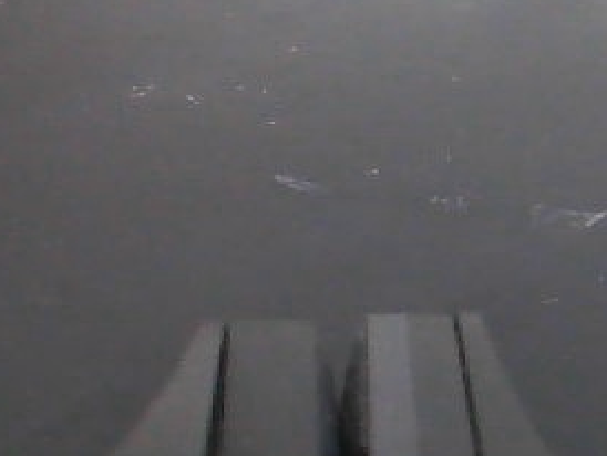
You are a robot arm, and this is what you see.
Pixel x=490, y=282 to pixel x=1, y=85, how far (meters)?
around 0.209 m
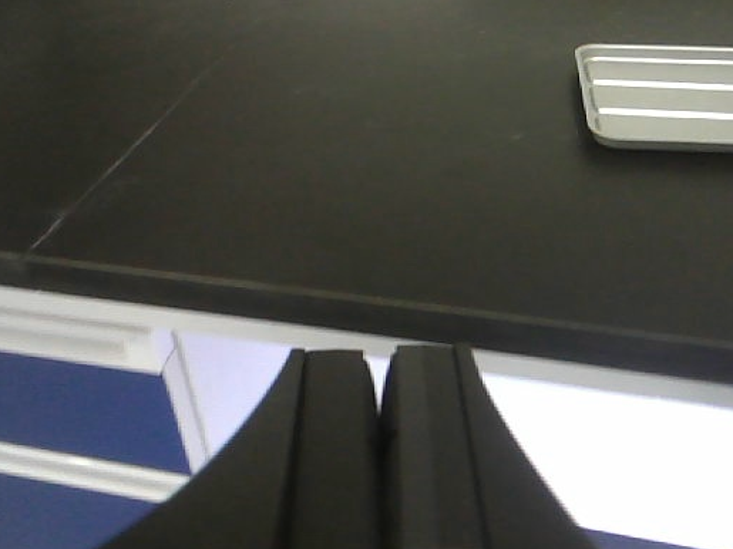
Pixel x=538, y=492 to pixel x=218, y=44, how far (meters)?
around 0.592 m
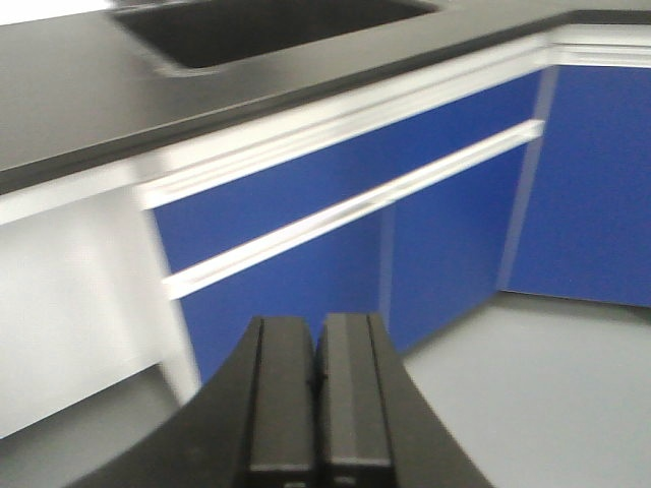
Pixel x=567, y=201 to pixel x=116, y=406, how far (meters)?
around 1.137 m
